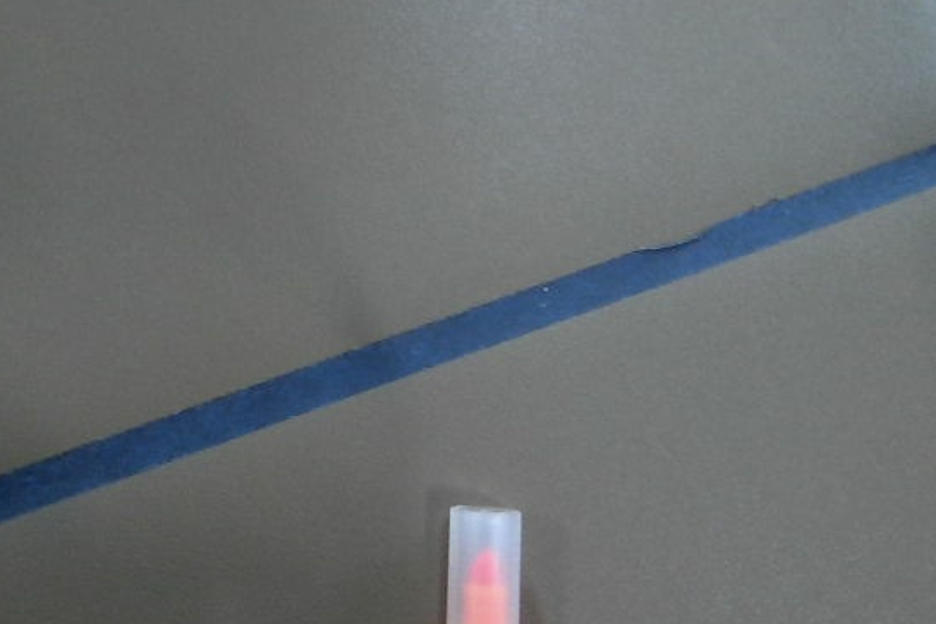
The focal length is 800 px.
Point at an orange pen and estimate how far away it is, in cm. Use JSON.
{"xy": [485, 533], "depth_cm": 17.3}
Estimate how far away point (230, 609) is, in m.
0.17
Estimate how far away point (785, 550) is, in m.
0.18
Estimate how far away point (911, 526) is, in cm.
18.6
